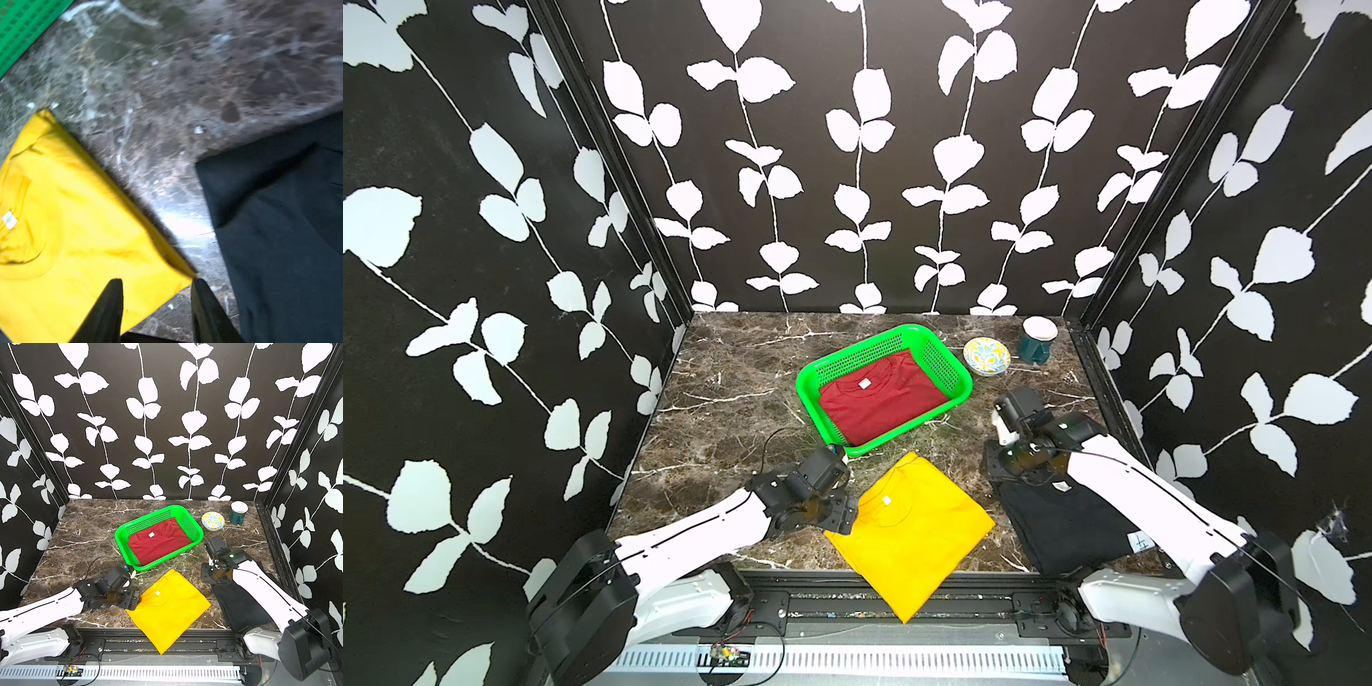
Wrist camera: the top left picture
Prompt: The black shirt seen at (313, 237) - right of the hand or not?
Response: yes

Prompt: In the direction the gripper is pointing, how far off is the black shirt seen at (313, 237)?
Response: ~57 mm

